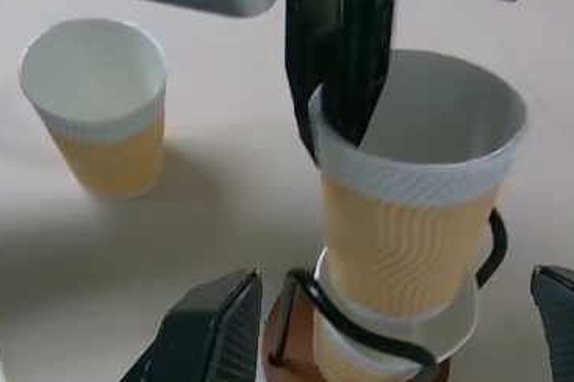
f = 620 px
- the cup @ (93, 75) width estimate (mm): 64
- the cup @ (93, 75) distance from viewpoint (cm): 36.0
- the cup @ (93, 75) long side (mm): 100
